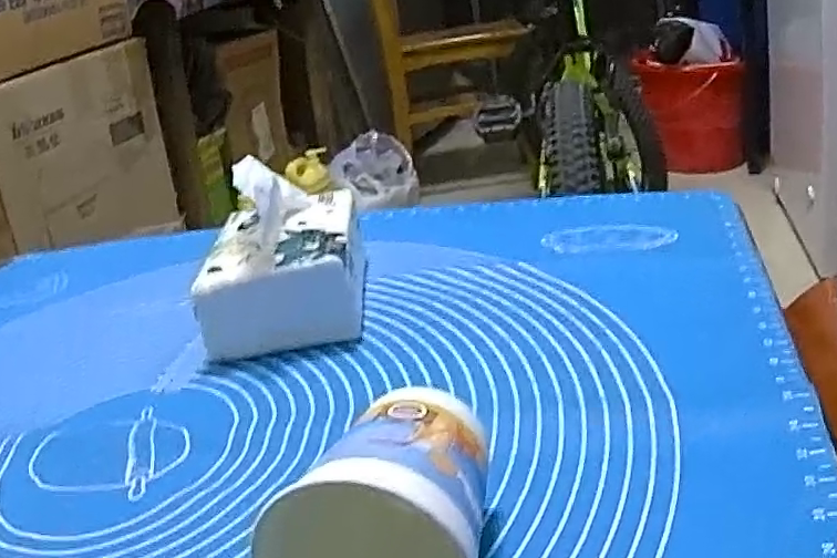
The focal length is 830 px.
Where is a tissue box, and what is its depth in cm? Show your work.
Location: (288, 287)
Endpoints: (272, 207), (283, 350)
Apparent span = √((283 − 272)² + (350 − 207)²) = 143 px
Actual span ≈ 7.9 cm
Distance from the camera = focal length × actual span / apparent span = 830 × 7.9 / 143 = 45.9 cm
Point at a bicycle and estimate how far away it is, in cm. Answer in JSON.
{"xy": [589, 132], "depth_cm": 81.2}
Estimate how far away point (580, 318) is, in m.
0.45
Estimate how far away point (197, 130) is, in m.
1.39
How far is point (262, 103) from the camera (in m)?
1.69
